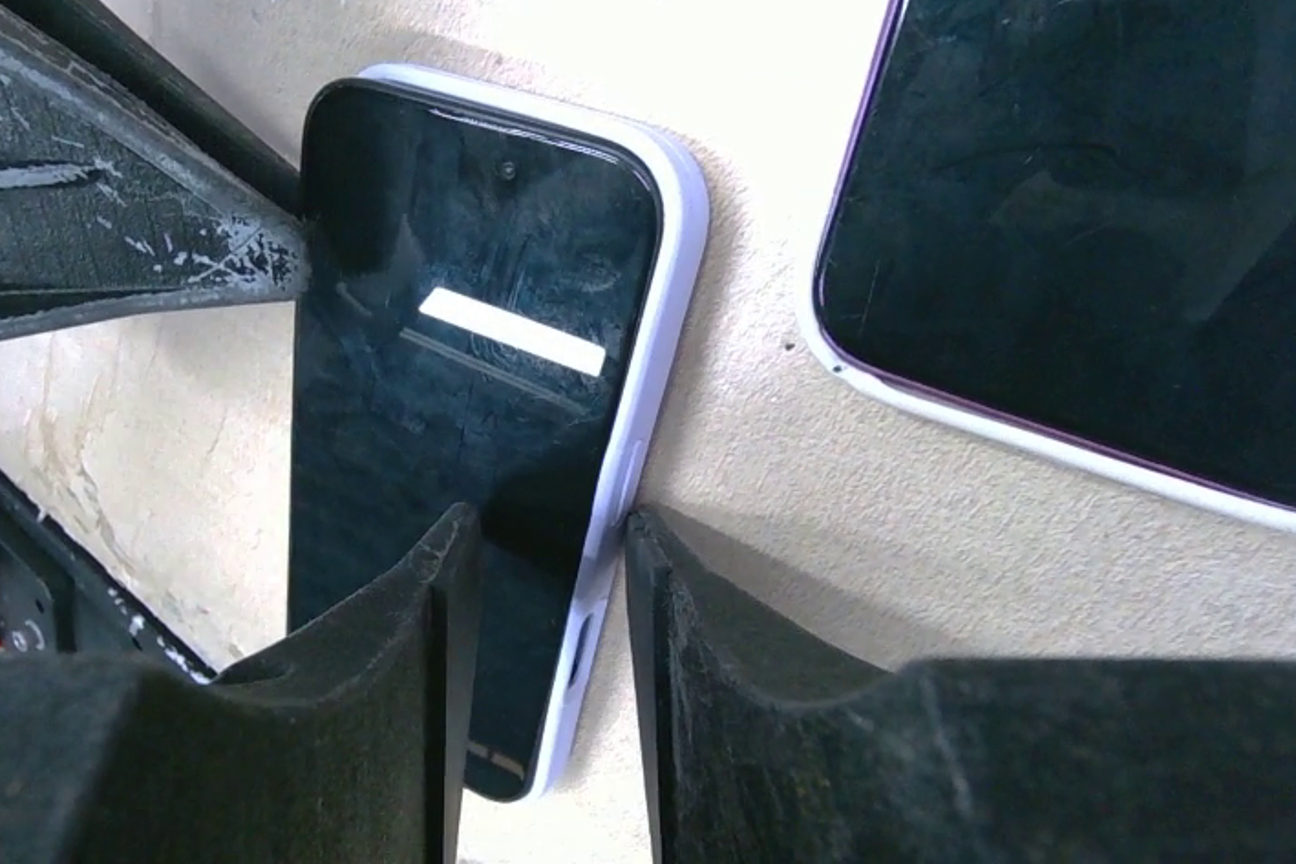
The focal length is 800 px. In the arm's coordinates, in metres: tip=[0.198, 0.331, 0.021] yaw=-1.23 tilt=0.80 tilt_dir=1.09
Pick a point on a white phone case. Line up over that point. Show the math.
White phone case: at (657, 150)
Spot straight below the gripper: (552, 519)
Error right in the image ≈ 0.019 m
Error up in the image ≈ 0.065 m
Image right, in the arm's axes = (cos(yaw), sin(yaw)) = (cos(-1.23), sin(-1.23)) = (0.334, -0.942)
Image up, in the arm's axes = (-sin(yaw), cos(yaw)) = (0.942, 0.334)
Move = error right · image right + error up · image up = 0.019 · (0.334, -0.942) + 0.065 · (0.942, 0.334) = (0.068, 0.004) m
Goal = tip + move = (0.198, 0.331) + (0.068, 0.004) = (0.266, 0.335) m
Distance to move = √(0.068² + 0.004²) = 0.068 m
Already lined up (within 0.02 m)? 0.068 ≥ 0.02, so no
